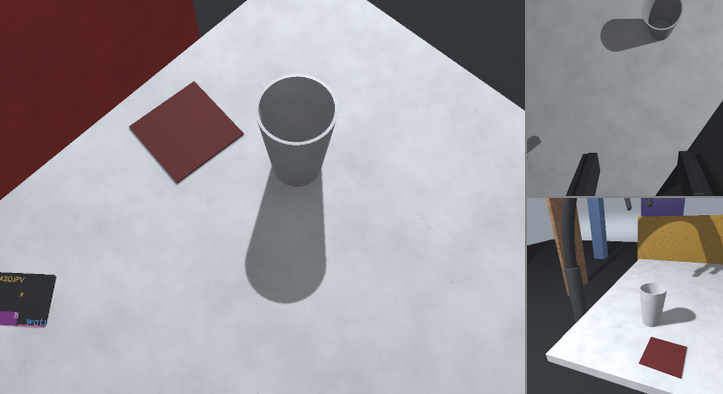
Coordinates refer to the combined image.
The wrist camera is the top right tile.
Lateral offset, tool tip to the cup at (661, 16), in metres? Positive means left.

-0.061

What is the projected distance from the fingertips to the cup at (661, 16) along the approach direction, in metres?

0.358

